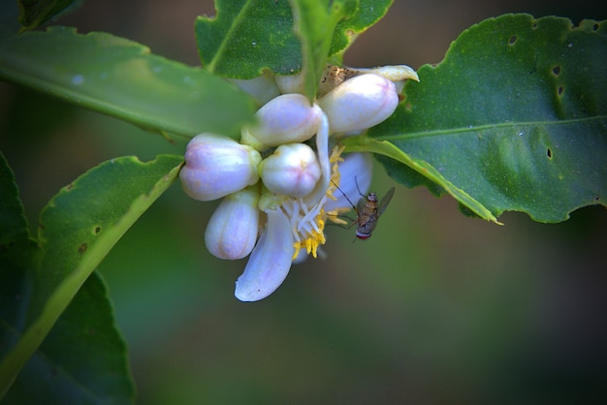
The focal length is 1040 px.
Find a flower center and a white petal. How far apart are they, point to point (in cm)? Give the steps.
Flower center: at (312, 213), depth ≈ 13.8 cm
White petal: at (268, 260), depth ≈ 13.9 cm
Gap across the image ≈ 0.9 cm
Depth gap = 13.9 − 13.8 = 0.1 cm
Straight-line distance = √(gap across the image² + depth gap²) = √(0.9² + 0.1²) = 0.9 cm
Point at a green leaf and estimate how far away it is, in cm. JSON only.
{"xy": [420, 170], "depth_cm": 12.9}
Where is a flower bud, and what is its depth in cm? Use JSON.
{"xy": [283, 122], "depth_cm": 13.0}
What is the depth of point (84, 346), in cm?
14.4
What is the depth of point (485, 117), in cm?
14.6
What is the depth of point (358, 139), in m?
0.142
